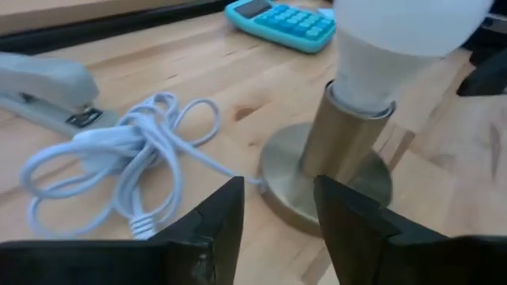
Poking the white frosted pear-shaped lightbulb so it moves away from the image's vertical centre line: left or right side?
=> left
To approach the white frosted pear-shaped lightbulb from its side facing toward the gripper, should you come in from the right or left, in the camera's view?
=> left
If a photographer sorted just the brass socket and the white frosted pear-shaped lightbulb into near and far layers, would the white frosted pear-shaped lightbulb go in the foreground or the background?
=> the foreground
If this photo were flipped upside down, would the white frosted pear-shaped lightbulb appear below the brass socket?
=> yes
